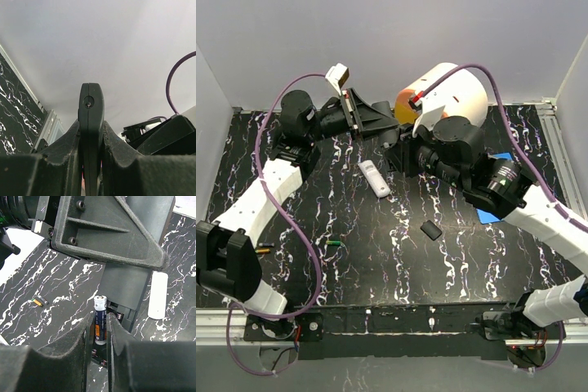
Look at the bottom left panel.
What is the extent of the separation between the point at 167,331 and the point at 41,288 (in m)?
0.445

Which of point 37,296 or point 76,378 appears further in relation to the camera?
point 37,296

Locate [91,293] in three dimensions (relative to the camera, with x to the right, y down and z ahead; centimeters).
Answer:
(-2.1, -0.3, 57.9)

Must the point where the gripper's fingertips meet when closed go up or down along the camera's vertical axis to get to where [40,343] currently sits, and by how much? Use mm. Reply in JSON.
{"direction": "down", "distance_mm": 135}

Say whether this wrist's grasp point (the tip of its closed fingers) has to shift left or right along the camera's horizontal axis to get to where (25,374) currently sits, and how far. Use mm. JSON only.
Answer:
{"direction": "left", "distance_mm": 18}

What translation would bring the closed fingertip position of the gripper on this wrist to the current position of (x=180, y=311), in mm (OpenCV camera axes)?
(229, 29, 327)

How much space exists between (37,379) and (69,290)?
567mm

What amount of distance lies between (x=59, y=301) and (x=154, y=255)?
20.06 inches

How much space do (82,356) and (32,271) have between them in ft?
2.089

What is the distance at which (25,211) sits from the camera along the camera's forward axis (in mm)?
173

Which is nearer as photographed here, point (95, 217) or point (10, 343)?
point (95, 217)

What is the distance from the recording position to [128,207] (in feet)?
0.424

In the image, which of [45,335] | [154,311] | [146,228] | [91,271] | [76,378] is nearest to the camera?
[76,378]

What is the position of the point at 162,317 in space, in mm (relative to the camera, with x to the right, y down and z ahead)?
(178, 64, 475)

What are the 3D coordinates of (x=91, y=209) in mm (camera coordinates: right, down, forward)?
(-5, -68, 143)

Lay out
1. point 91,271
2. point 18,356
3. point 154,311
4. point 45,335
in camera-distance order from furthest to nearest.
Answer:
point 91,271 > point 45,335 > point 154,311 > point 18,356

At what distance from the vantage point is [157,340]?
1.522 ft

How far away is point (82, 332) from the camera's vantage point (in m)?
0.105

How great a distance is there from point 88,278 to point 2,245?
410mm

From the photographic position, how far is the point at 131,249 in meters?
0.131

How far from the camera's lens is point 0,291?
27.27 inches

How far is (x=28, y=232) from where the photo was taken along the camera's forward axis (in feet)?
2.301

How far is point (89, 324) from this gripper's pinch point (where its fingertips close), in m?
0.027

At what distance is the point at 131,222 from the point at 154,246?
1.02 inches

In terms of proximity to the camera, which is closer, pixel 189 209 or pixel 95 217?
pixel 95 217

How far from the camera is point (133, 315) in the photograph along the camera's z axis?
5.48 inches

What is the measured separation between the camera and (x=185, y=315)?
468 mm
